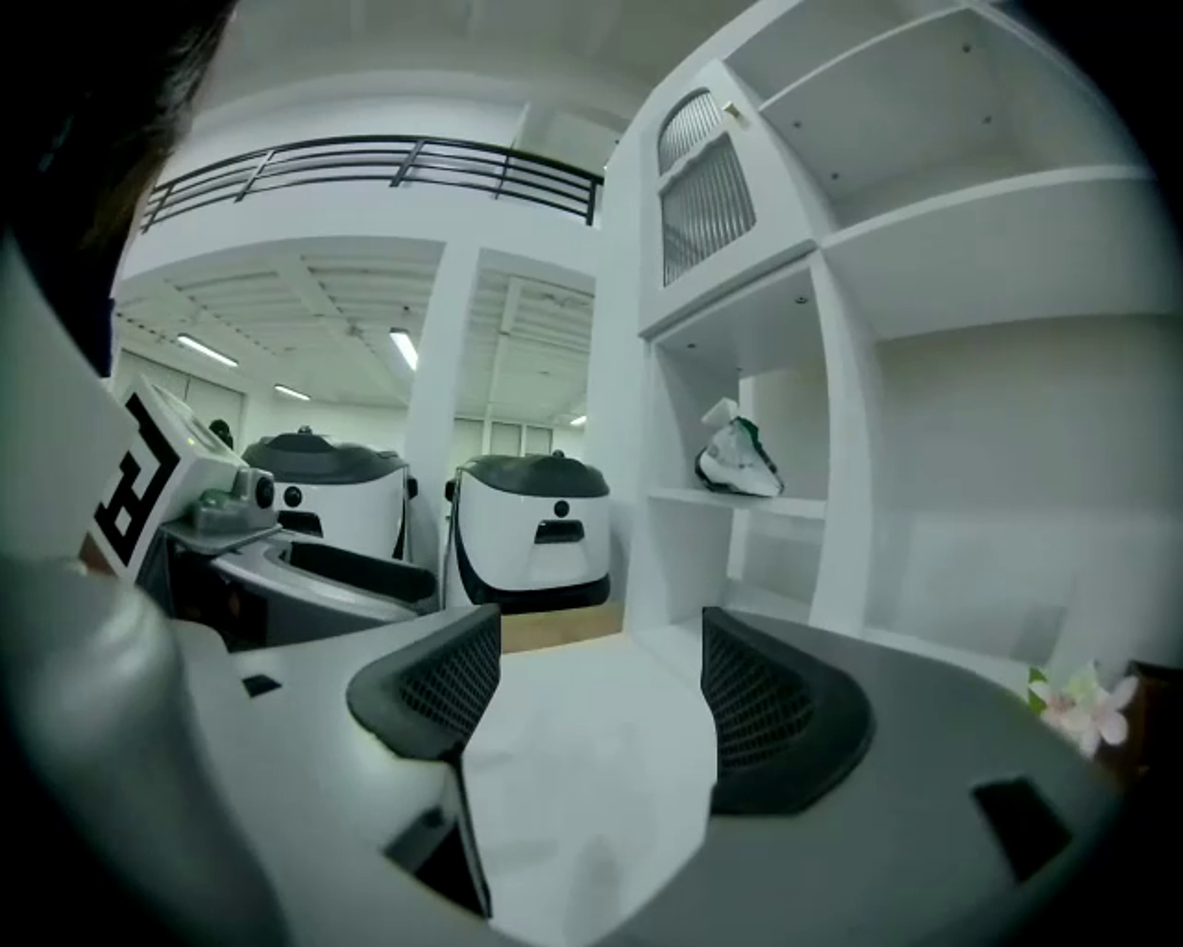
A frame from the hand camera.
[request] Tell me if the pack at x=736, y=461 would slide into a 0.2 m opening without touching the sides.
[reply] Yep.
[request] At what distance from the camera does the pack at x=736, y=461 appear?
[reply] Depth: 0.258 m.
